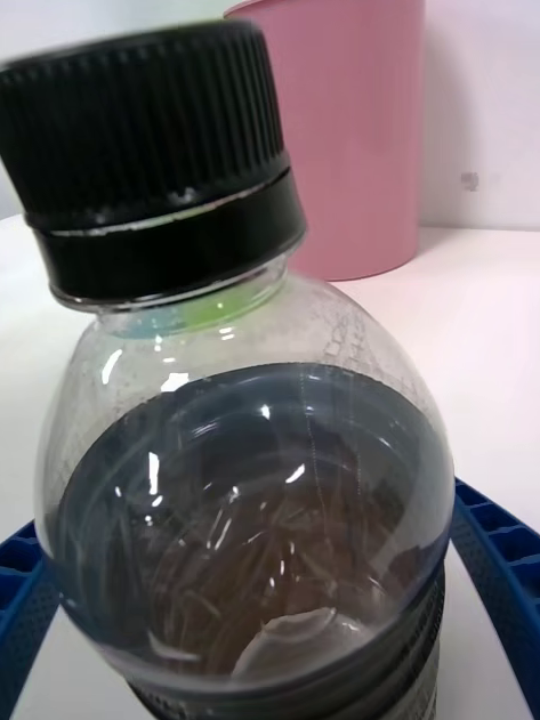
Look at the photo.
Distance of the point at (370,235) from the lens in inches? Leave out the unit.
Answer:
15.6
How far back from the lens is the point at (264,3) in inches? Leave out the unit.
Answer:
12.3
Please tell me the depth of the point at (337,35) as seen from the camera. Report lengths in inches. Leave out the unit.
Answer:
12.3
Find the depth of the point at (66,638). Report lengths in inches. Leave out the unit.
Answer:
7.0
